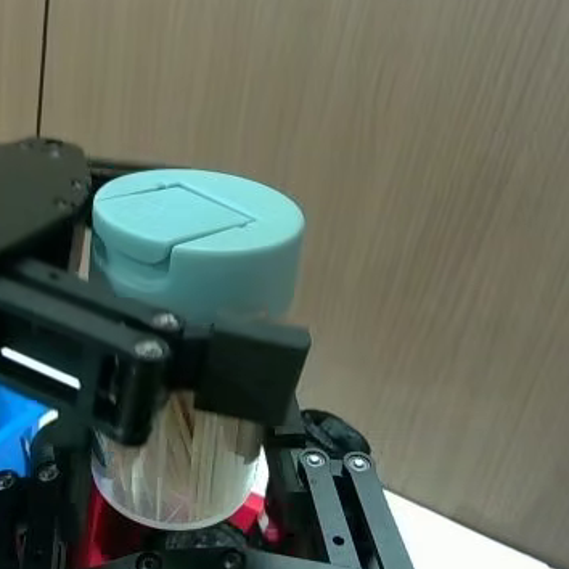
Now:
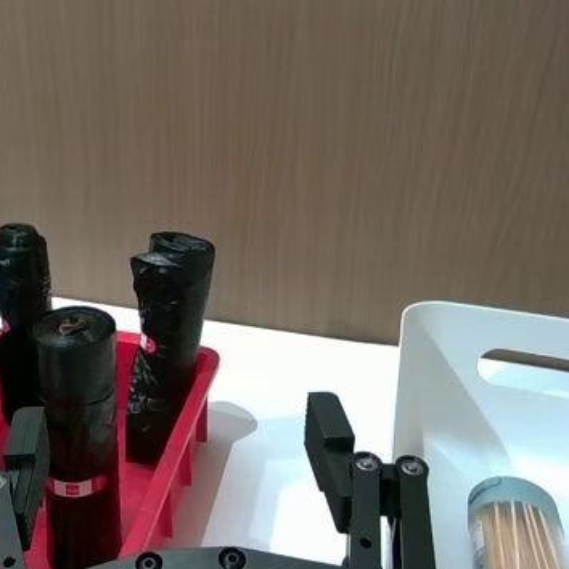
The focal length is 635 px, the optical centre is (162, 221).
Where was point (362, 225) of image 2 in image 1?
[527, 419]
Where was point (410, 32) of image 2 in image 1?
out of view
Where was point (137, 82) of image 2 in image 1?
[304, 200]
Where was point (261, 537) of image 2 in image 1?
out of view
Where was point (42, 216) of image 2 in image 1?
hidden
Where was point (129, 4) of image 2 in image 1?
[316, 118]
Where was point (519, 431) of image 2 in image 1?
out of view
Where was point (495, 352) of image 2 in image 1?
out of view
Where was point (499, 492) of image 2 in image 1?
out of view
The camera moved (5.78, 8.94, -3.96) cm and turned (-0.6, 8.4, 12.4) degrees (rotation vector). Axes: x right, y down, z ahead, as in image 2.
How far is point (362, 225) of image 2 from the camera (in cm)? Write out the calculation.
Same point in image 1: (527, 419)
Lens distortion: small
Corrected for the turn = (527, 419) rotated by (0.6, -8.4, -12.4) degrees = (442, 331)
Parallax in y = 331 - 225 = 106 px
Pixels from centre = 331 - 221 = 110 px
Depth = (focal length × move down - pixels from centre × move ahead) / parallax = (635 × 8.94 - 110 × (-3.96)) / 106 = (5676.9 - (-435.6)) / 106 = 6112.5 / 106 = 57.7 cm
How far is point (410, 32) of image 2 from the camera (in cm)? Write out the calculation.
Same point in image 1: out of view, so can't triangulate
Depth ≈ 50.8 cm
